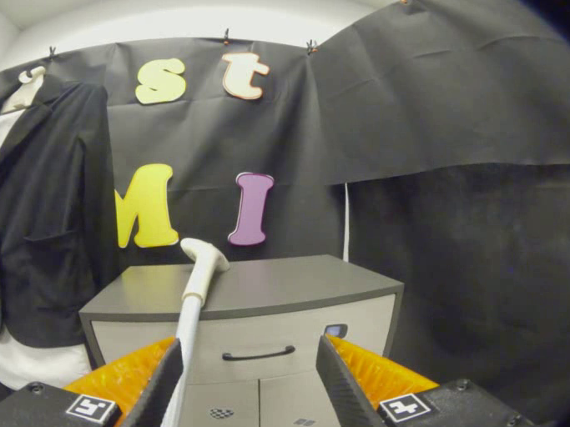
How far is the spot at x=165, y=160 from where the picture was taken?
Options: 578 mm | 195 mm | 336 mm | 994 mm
994 mm
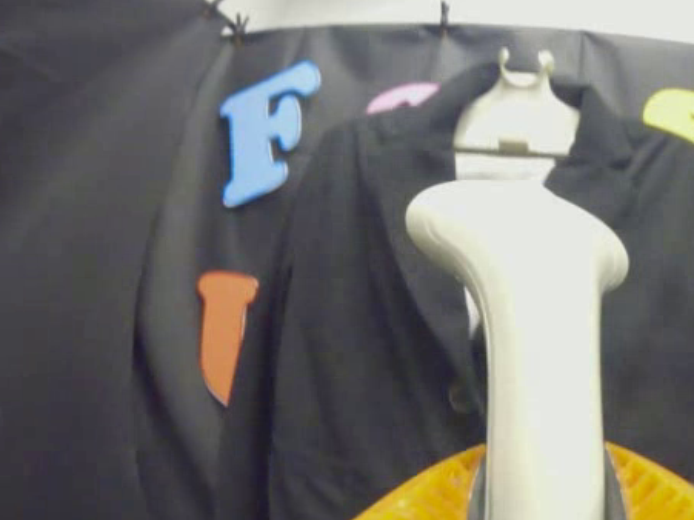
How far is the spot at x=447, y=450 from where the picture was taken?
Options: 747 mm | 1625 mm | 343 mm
343 mm
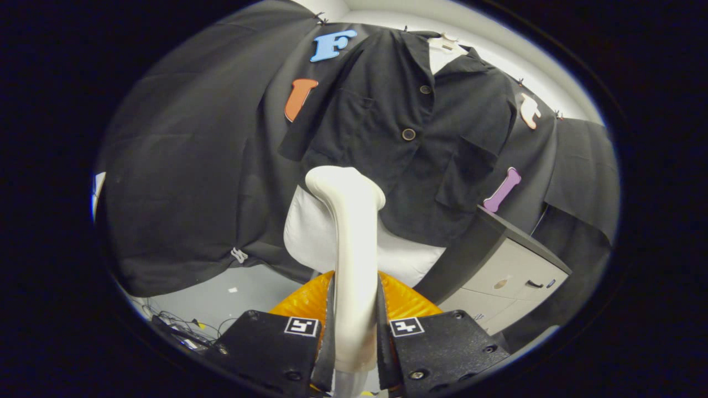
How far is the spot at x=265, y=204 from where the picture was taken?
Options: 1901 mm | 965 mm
965 mm
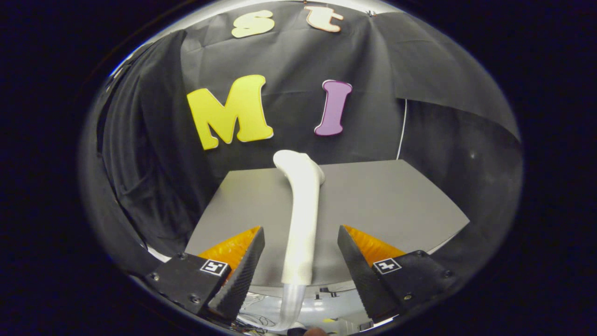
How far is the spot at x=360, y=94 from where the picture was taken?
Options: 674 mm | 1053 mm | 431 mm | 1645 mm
674 mm
